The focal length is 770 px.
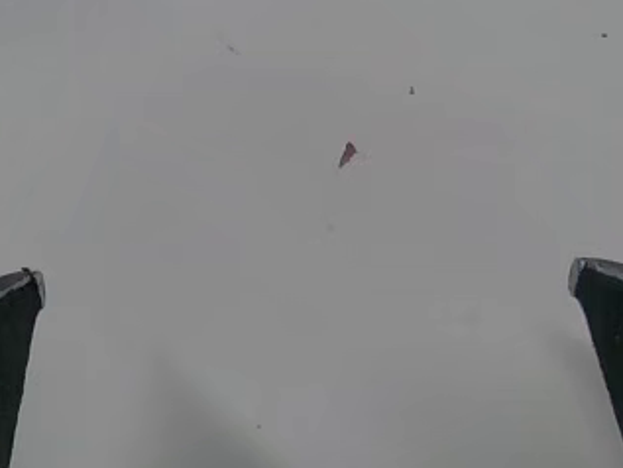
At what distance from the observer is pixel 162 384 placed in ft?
0.476

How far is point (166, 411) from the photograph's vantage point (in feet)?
0.465

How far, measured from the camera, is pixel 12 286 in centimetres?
9.1

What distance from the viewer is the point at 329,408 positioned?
138 millimetres
